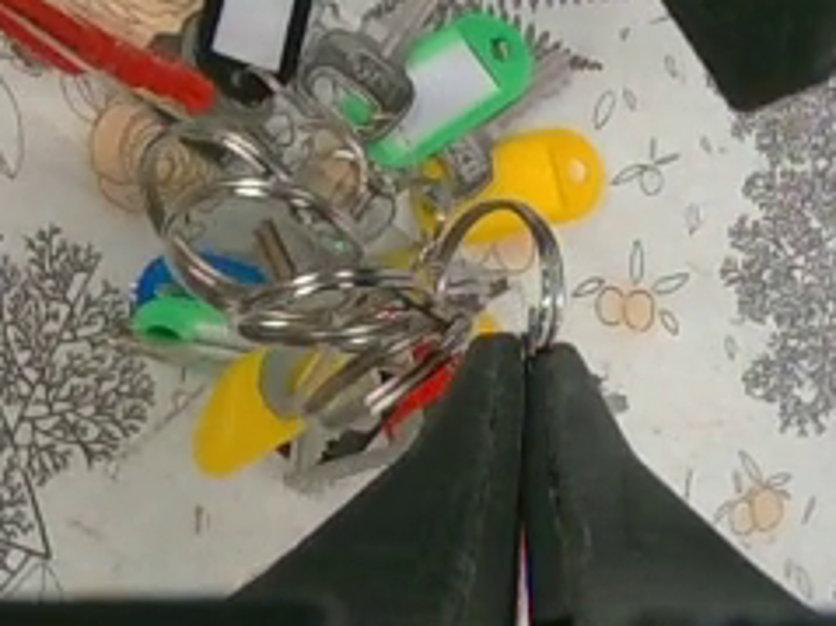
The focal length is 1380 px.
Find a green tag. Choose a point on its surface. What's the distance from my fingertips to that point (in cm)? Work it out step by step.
Where the fingertips would meet: pixel (527, 372), depth ~ 14.9 cm
Green tag: pixel (470, 71), depth ~ 28.4 cm
Forward = object depth - fingertip depth = 28.4 - 14.9 = 13.5 cm
Right of the fingertips ~ -1.2 cm
Down from the fingertips ~ -4.5 cm
Total distance = sqrt(forward**2 + right**2 + down**2) = sqrt(13.5**2 + (-1.2)**2 + (-4.5)**2) = 14.3 cm
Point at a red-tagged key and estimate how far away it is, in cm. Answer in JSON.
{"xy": [5, 1], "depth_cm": 25.1}
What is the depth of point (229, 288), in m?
0.260
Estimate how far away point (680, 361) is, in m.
0.327
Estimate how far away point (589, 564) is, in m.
0.085
